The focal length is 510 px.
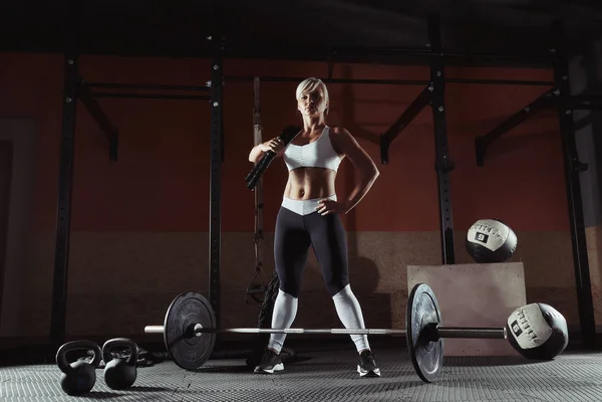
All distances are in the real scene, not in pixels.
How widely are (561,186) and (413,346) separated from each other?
3.32m

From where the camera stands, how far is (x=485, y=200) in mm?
4504

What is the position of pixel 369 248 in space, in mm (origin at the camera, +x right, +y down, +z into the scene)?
(586, 406, 4332)

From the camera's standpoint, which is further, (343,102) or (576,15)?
(343,102)

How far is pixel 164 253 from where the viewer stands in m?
4.20

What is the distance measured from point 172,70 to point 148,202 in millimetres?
1175

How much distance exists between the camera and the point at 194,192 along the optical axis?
14.1 feet

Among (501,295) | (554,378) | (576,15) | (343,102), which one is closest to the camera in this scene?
(554,378)

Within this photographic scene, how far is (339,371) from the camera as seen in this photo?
2578mm

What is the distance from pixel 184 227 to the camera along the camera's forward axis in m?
4.24

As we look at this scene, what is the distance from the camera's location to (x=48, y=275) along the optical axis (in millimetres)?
4066

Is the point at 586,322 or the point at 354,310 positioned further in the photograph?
the point at 586,322

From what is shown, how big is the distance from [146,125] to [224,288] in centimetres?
155

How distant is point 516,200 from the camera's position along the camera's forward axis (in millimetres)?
4523

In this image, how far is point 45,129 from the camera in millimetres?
4254

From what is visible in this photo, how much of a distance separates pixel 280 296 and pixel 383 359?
87cm

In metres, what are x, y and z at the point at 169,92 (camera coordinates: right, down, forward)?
(-1.17, -0.95, 4.49)

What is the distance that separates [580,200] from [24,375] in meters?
3.60

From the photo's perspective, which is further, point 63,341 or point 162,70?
point 162,70

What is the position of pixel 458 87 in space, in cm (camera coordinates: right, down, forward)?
(144, -104, 467)

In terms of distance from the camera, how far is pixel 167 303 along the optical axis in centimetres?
413

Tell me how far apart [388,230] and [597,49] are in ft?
7.68

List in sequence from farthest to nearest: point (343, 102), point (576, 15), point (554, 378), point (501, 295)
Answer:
point (343, 102), point (576, 15), point (501, 295), point (554, 378)
